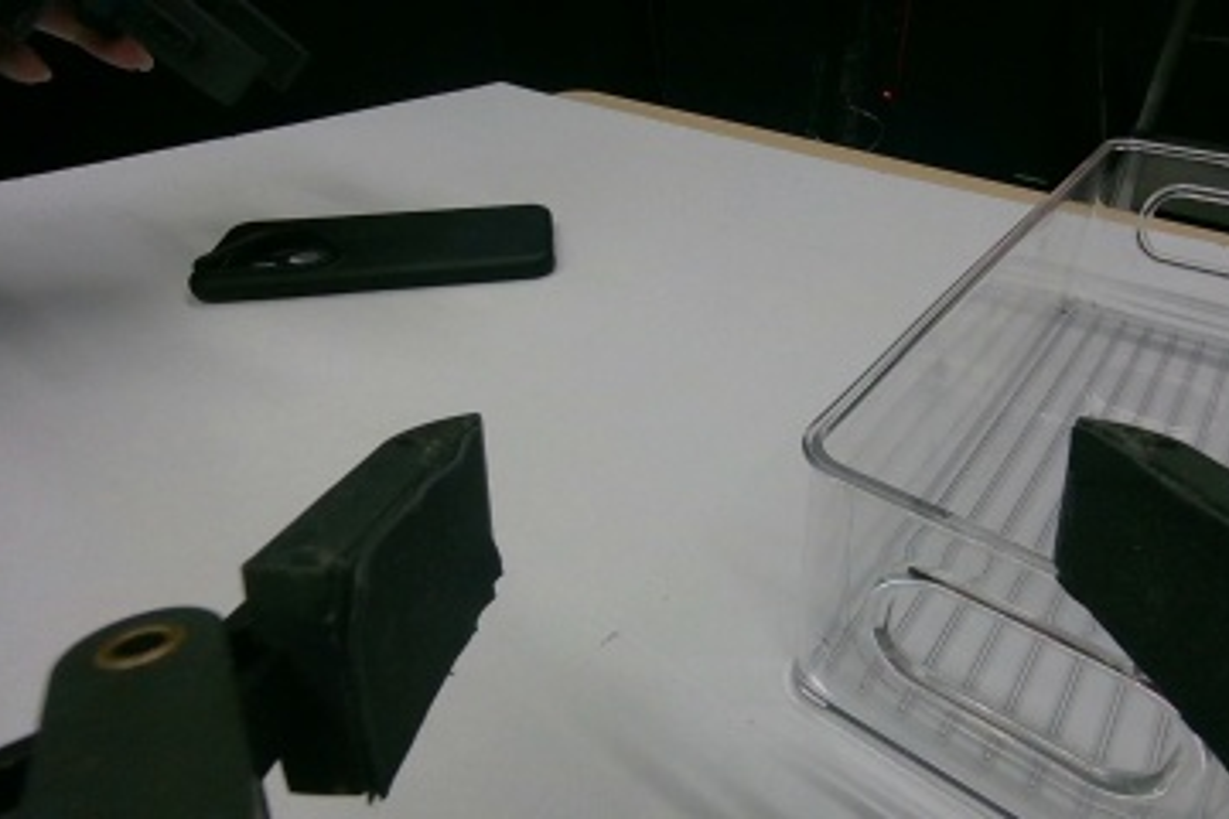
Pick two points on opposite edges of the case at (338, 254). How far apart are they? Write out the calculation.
Real size ≈ 16.4 cm
Opposite edges: (191, 265), (552, 239)
Apparent size = √((552 - 191)² + (265 - 239)²) = 362 px
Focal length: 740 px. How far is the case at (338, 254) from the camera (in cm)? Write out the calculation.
Distance = focal length · real size / apparent size = 740 · 16.4 / 362 = 33.5 cm
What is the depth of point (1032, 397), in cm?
28.0
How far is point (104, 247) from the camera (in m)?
0.383
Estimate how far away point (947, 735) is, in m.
0.163
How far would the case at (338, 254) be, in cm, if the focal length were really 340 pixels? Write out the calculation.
Distance = focal length · real size / apparent size = 340 · 16.4 / 362 = 15.4 cm
